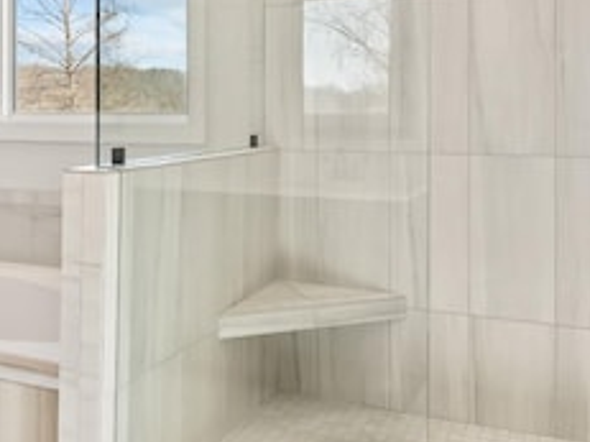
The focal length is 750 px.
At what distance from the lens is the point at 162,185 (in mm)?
2051

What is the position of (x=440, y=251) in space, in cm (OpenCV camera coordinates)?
(49, 9, 267)

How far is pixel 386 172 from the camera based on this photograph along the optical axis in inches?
75.7

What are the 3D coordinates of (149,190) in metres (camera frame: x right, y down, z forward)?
(-0.41, -0.09, 2.04)

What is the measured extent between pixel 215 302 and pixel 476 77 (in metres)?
1.17

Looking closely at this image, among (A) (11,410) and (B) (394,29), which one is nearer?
(B) (394,29)

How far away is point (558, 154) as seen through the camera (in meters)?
2.49

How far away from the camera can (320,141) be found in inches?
76.9

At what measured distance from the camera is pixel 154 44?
6.63ft

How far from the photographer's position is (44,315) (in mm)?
3149

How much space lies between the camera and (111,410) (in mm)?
2061

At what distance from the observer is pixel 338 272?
2.01m

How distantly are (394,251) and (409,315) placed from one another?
0.17 m

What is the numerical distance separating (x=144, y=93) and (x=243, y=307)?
65 centimetres

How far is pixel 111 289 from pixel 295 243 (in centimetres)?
51

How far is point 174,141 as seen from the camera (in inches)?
80.2

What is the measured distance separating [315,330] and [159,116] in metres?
0.71

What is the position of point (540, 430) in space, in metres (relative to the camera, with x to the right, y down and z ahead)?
(0.79, 0.67, 2.65)

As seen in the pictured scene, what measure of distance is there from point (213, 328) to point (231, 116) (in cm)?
59
